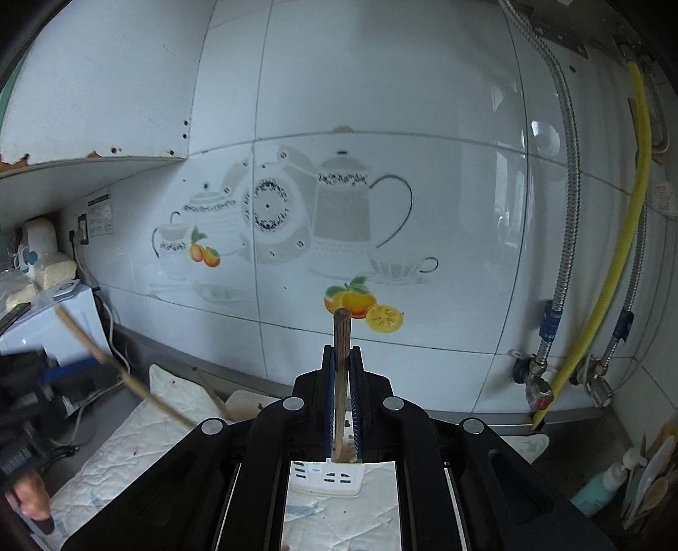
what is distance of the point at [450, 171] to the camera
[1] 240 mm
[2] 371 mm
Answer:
1
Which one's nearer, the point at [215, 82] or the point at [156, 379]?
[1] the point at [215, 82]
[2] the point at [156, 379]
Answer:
1
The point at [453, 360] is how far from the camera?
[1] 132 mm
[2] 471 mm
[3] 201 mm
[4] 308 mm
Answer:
4
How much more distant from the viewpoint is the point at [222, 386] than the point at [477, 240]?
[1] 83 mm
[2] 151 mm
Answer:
2
